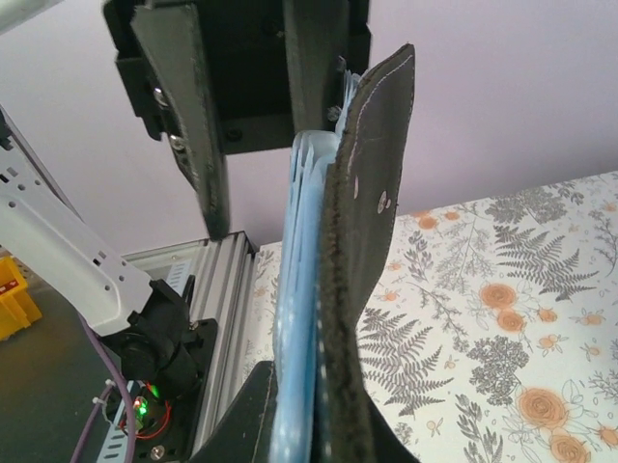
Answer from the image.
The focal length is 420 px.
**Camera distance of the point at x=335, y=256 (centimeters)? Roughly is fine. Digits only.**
7

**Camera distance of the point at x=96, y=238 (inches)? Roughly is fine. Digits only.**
16

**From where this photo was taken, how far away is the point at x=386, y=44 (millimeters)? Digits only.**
572

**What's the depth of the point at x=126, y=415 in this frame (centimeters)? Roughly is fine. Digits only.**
47

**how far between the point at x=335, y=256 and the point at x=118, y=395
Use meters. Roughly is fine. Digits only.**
0.56

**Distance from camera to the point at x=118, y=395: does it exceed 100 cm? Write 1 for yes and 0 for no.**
0

